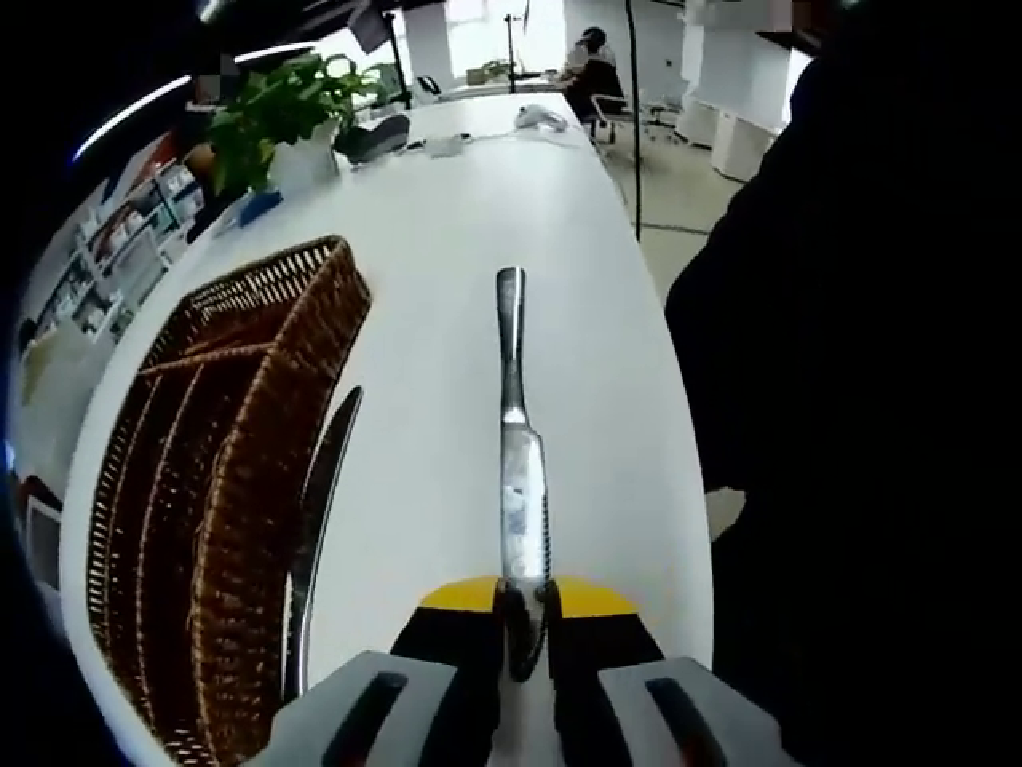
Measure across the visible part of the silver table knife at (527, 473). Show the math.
Physical span ≈ 1.8 cm
Edges: (502, 474), (544, 473)
Span in the image = √((544 − 502)² + (474 − 473)²) = 42 px
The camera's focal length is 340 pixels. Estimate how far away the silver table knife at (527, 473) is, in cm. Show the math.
Depth = focal length × physical span ÷ span in the image = 340 × 1.8 ÷ 42 = 14.6 cm
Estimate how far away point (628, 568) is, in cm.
12.1
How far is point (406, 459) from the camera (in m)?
0.149
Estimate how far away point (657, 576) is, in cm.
11.9
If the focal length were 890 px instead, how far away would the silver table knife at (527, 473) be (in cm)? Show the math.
Depth = focal length × physical span ÷ span in the image = 890 × 1.8 ÷ 42 = 38.1 cm
